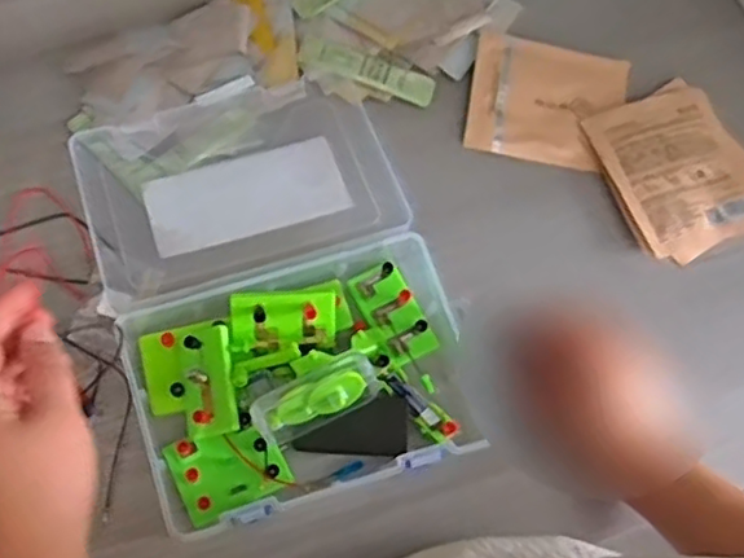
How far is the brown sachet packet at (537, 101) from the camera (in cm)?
64.8
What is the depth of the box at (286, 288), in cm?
57.2
